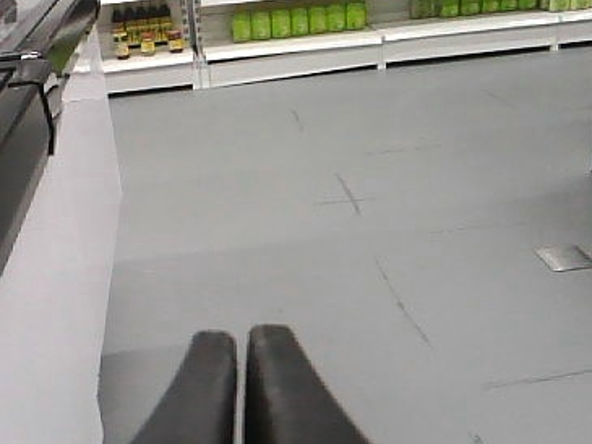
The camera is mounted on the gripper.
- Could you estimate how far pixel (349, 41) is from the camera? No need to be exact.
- approximately 4.01 m
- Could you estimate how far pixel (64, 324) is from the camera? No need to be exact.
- approximately 0.93 m
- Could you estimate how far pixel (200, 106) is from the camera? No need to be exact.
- approximately 3.68 m
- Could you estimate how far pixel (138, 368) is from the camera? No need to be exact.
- approximately 1.80 m
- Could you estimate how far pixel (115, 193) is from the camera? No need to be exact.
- approximately 1.70 m
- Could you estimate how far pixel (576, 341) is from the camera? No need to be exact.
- approximately 1.83 m
